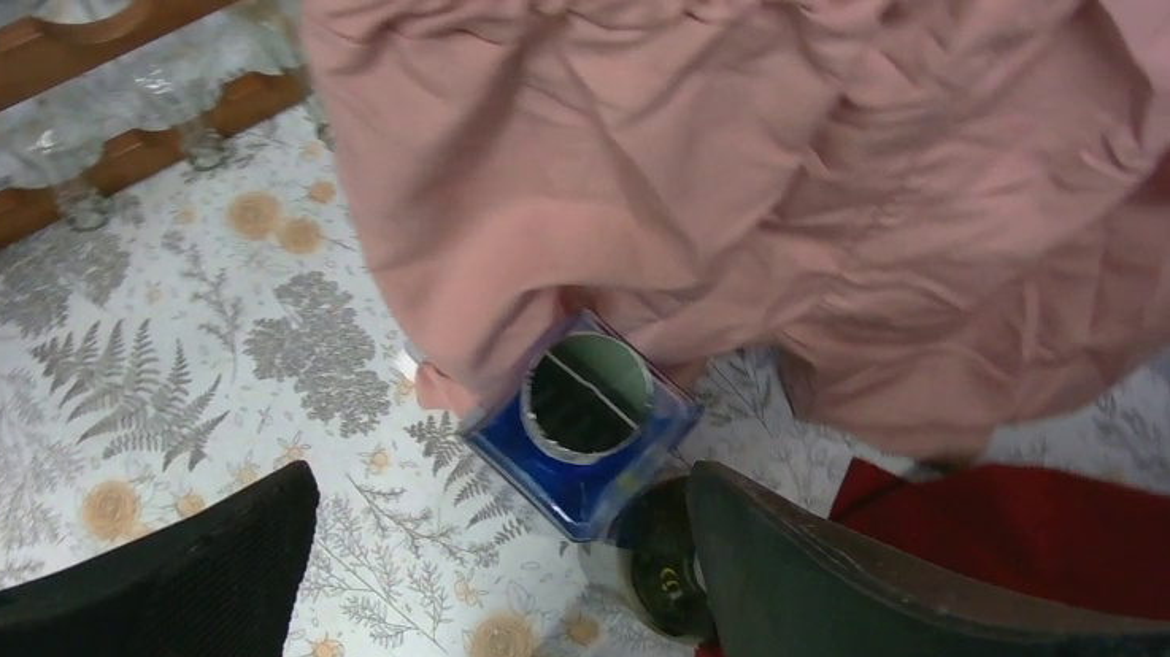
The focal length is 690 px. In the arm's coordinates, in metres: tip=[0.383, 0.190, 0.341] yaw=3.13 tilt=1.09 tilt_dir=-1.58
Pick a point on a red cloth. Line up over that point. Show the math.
Red cloth: at (1054, 535)
Where the gripper would land: (506, 491)
Error right in the image ≈ 0.286 m
Error up in the image ≈ -0.014 m
Image right, in the arm's axes = (cos(yaw), sin(yaw)) = (cos(3.13), sin(3.13)) = (-1.000, 0.012)
Image up, in the arm's axes = (-sin(yaw), cos(yaw)) = (-0.012, -1.000)
Move = error right × image right + error up × image up = 0.286 × (-1.000, 0.012) + (-0.014) × (-0.012, -1.000) = (-0.286, 0.017) m
Goal = tip + move = (0.383, 0.190) + (-0.286, 0.017) = (0.097, 0.207) m
Distance to move = √((-0.286)² + 0.017²) = 0.287 m
Lined up already (within 0.02 m)? 0.287 ≥ 0.02, so no
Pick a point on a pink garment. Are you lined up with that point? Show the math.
Pink garment: at (854, 181)
Where the gripper would land: (506, 491)
Error right in the image ≈ 0.118 m
Error up in the image ≈ 0.103 m
Image right, in the arm's axes = (cos(yaw), sin(yaw)) = (cos(3.13), sin(3.13)) = (-1.000, 0.012)
Image up, in the arm's axes = (-sin(yaw), cos(yaw)) = (-0.012, -1.000)
Move = error right × image right + error up × image up = 0.118 × (-1.000, 0.012) + 0.103 × (-0.012, -1.000) = (-0.119, -0.102) m
Goal = tip + move = (0.383, 0.190) + (-0.119, -0.102) = (0.264, 0.088) m
Distance to move = √((-0.119)² + (-0.102)²) = 0.157 m
Lined up (within 0.02 m)? 0.157 ≥ 0.02, so no
